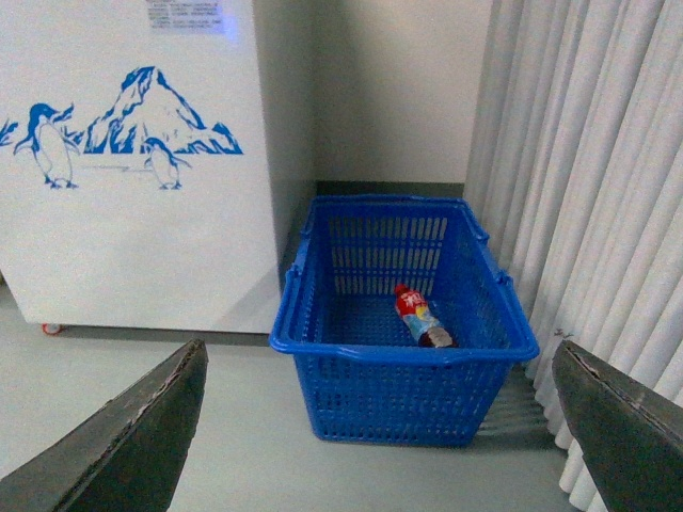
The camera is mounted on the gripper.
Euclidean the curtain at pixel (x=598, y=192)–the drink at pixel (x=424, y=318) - 39 cm
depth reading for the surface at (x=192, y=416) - 9 cm
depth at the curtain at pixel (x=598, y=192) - 53 cm
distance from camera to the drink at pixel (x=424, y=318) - 83 cm
